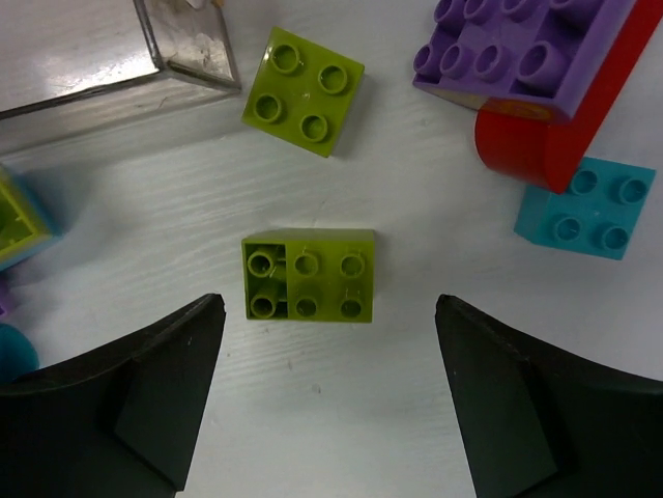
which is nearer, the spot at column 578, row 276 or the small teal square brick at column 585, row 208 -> small teal square brick at column 585, row 208
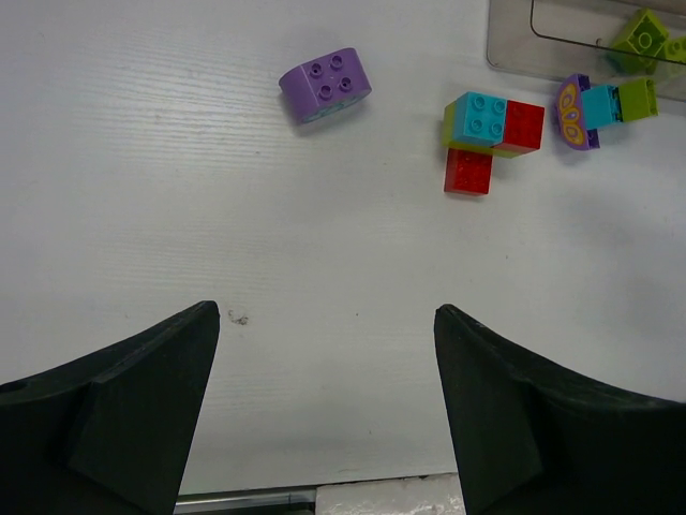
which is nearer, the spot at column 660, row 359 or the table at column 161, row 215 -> table at column 161, row 215
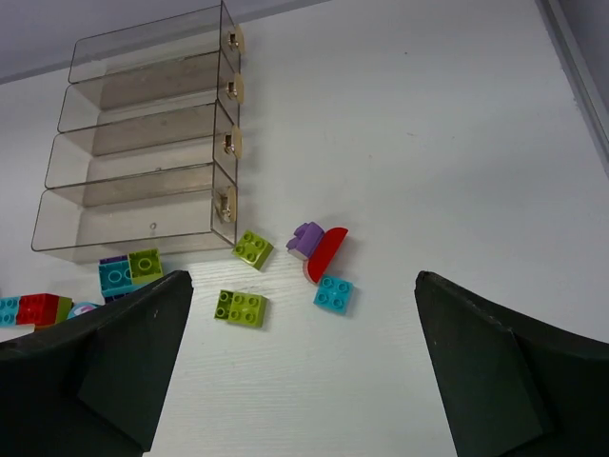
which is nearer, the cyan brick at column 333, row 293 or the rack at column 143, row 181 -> cyan brick
